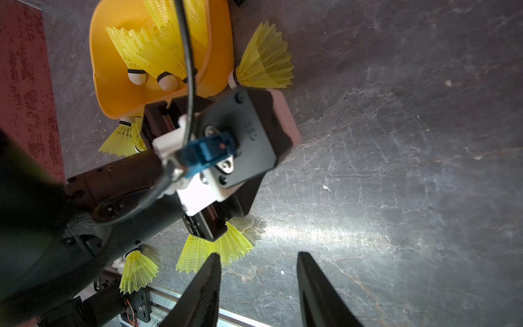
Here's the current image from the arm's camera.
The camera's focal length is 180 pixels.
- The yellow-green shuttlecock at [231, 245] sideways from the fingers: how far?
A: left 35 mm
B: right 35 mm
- A: left 35 mm
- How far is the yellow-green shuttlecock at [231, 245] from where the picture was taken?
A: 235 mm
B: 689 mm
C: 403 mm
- A: 235 mm
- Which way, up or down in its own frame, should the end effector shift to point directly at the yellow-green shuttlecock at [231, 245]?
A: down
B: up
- A: down
